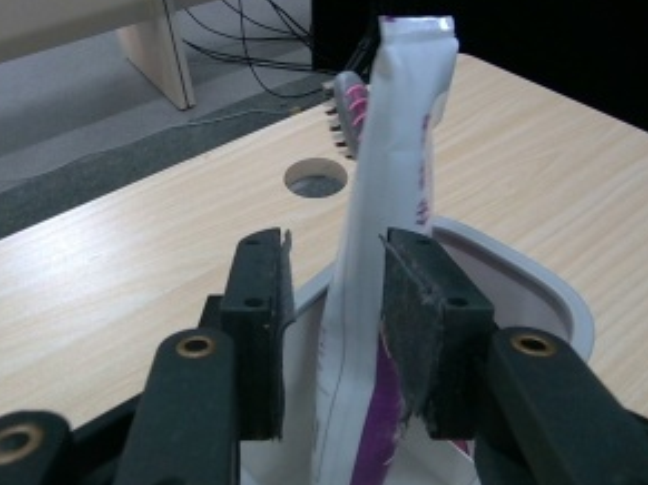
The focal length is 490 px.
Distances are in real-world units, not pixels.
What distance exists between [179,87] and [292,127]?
1.30 metres

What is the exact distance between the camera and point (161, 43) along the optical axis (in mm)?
1479

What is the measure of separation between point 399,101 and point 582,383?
5.1 cm

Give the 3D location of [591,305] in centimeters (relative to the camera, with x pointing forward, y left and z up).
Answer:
(29.6, -15.8, -3.8)

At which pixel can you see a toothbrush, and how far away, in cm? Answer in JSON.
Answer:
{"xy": [348, 112], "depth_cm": 15.3}

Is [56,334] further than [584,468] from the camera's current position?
Yes

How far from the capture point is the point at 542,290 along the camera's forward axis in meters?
0.16

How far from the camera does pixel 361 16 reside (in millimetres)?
1388

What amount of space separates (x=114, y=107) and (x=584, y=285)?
170.8cm

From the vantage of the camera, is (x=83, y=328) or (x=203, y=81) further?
(x=203, y=81)

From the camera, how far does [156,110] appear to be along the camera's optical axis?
1653mm

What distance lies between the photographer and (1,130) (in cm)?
157.1

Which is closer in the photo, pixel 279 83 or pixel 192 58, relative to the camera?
pixel 279 83

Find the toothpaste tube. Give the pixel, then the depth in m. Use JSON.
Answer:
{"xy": [390, 152], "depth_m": 0.090}

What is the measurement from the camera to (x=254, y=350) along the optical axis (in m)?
0.07

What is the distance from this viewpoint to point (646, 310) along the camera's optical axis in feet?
0.96

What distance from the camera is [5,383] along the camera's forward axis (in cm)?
25.8

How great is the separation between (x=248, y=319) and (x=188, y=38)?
2.11 metres

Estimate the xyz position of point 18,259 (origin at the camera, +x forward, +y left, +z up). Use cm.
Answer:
(32.3, 21.2, -1.2)
